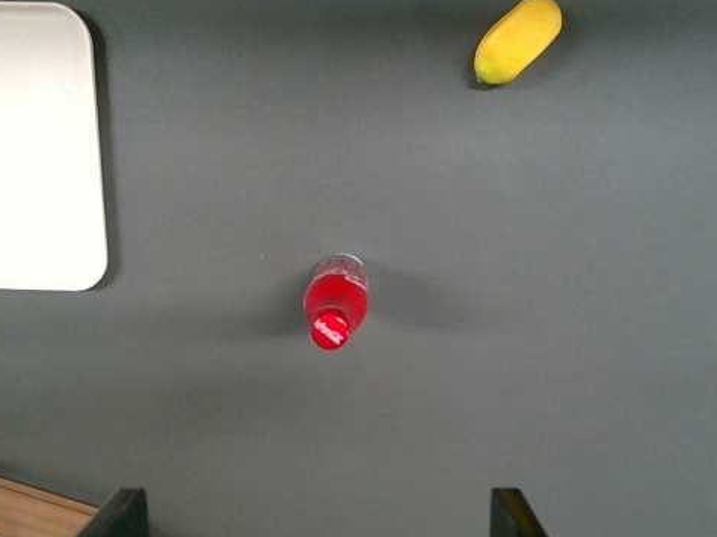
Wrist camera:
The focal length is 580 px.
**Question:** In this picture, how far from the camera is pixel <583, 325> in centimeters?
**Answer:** The depth is 59.0 cm.

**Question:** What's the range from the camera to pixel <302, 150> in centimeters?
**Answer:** Roughly 55.9 cm from the viewpoint.

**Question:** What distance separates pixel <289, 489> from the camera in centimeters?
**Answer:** It's roughly 62.2 cm from the lens.

